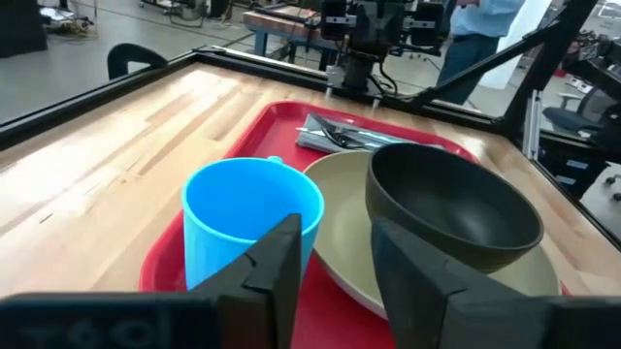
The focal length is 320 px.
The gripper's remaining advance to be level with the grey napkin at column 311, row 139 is 14.3 inches.
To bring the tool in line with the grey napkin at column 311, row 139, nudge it left.
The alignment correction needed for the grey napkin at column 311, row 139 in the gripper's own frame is 0.5 inches to the left and 2.0 inches down.
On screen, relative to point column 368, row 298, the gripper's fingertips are higher.
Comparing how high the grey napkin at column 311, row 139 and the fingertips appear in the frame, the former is higher.
